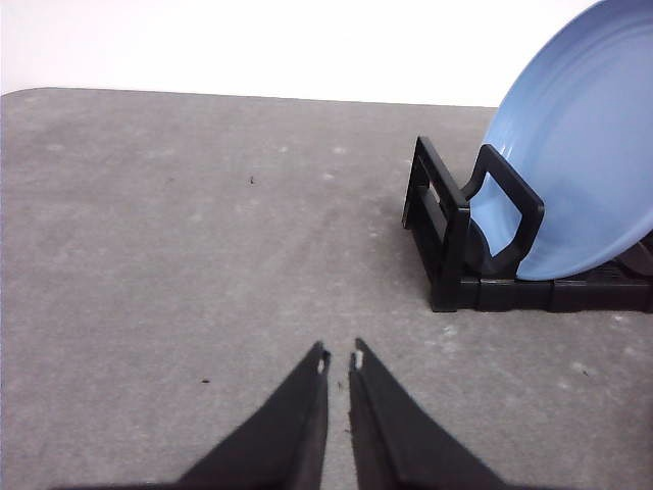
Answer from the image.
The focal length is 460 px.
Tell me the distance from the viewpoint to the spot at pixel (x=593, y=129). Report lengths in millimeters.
327 millimeters.
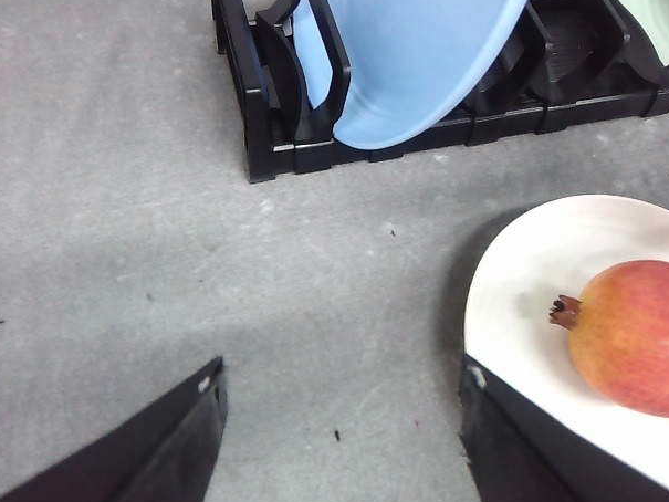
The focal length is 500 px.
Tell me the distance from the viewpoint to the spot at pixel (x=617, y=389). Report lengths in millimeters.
242 millimeters.
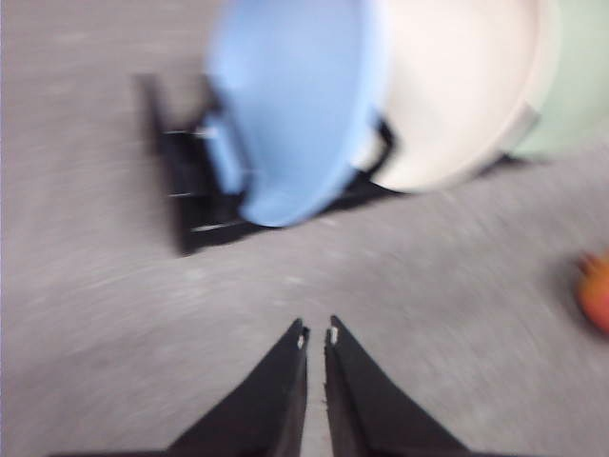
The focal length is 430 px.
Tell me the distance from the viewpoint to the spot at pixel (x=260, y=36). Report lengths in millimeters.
363 millimeters.
